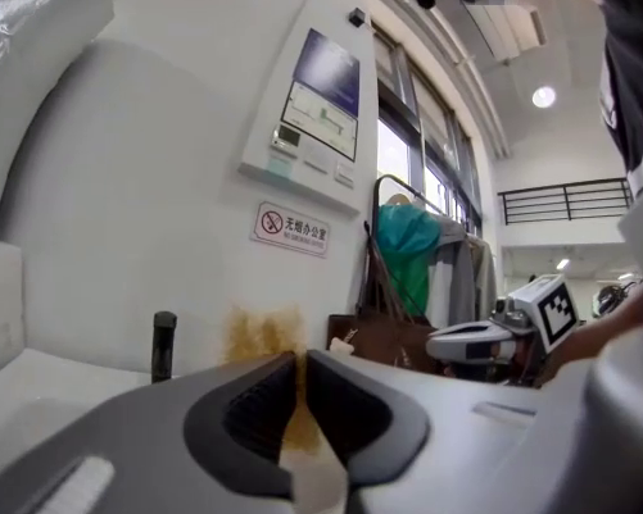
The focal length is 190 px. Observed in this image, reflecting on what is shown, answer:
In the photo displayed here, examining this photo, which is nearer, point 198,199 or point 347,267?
point 198,199

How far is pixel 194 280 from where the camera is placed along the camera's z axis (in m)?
0.394

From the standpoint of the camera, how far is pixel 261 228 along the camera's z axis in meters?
0.502

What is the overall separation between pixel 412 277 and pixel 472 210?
10.167 ft

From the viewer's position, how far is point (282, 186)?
0.532 m

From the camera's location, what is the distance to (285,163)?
0.498 metres

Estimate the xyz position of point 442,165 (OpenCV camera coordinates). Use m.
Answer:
(1.428, -1.054, 2.004)

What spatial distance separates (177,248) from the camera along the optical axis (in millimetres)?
372

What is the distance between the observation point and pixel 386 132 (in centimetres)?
156.5

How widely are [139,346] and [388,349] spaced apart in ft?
2.006

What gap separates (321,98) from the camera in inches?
23.05

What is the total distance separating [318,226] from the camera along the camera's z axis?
617 millimetres

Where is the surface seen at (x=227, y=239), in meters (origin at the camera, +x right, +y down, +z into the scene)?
(-0.233, -0.046, 0.447)

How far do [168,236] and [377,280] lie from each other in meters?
0.622

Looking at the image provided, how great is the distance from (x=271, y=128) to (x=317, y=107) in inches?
8.89

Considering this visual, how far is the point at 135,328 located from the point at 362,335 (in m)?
0.595

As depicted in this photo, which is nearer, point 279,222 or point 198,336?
point 198,336

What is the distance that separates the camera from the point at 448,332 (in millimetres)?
234

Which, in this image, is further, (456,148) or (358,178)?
(456,148)

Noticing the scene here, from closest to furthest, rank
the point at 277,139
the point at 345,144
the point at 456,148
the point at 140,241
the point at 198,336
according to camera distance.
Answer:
the point at 140,241 < the point at 198,336 < the point at 277,139 < the point at 345,144 < the point at 456,148

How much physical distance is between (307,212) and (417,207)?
1.522ft

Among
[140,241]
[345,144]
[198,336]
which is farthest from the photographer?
[345,144]

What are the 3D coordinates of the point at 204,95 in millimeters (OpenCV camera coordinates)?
(-309, -458, 386)
